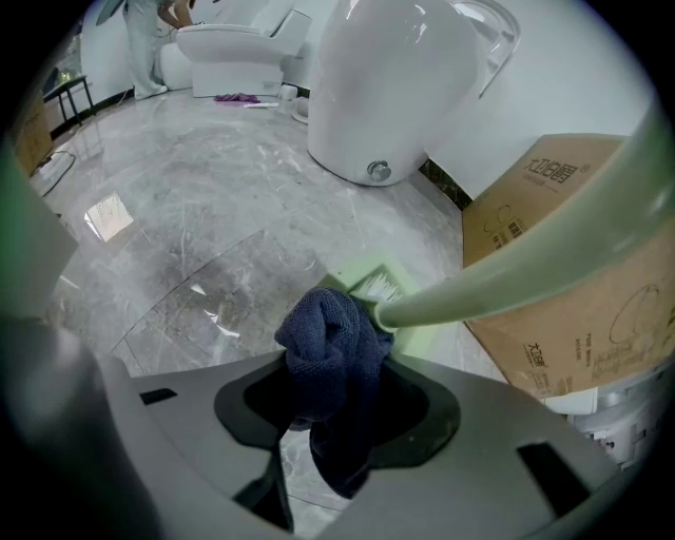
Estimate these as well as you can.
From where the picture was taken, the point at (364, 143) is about 285 mm away.
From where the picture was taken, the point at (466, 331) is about 299 mm away.
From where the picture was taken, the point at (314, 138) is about 322 mm away.
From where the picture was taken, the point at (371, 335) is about 86 mm away.
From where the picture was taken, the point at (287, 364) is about 74 mm away.
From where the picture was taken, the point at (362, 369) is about 77 mm away.
